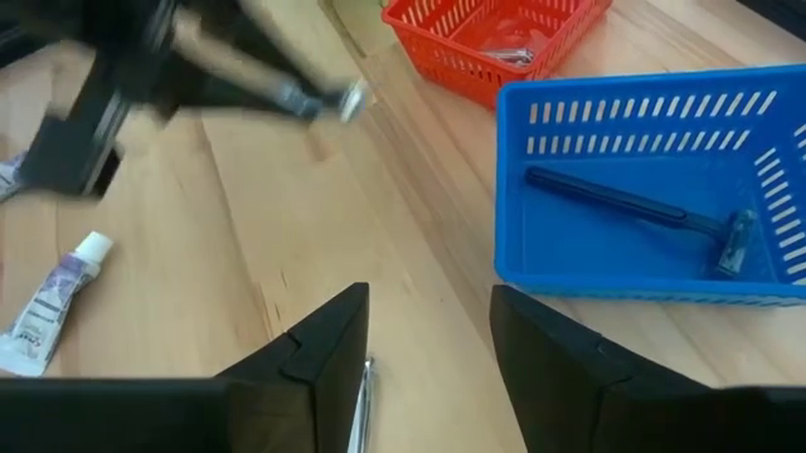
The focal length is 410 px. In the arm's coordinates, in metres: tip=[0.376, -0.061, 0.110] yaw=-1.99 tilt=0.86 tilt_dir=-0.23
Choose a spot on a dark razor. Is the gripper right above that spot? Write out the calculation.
Dark razor: at (635, 206)
Going straight down, the gripper lands at: (470, 368)
Error right in the picture ≈ 0.097 m
Error up in the picture ≈ 0.078 m
Picture right, in the arm's axes = (cos(yaw), sin(yaw)) = (cos(-1.99), sin(-1.99)) = (-0.407, -0.913)
Picture up, in the arm's axes = (-sin(yaw), cos(yaw)) = (0.913, -0.407)
Move = error right * picture right + error up * picture up = 0.097 * (-0.407, -0.913) + 0.078 * (0.913, -0.407) = (0.032, -0.120) m
Target = tip + move = (0.376, -0.061) + (0.032, -0.120) = (0.408, -0.181) m
Length of the move = sqrt(0.032^2 + (-0.120)^2) = 0.124 m
Lined up (within 0.02 m)? 0.124 >= 0.02, so no
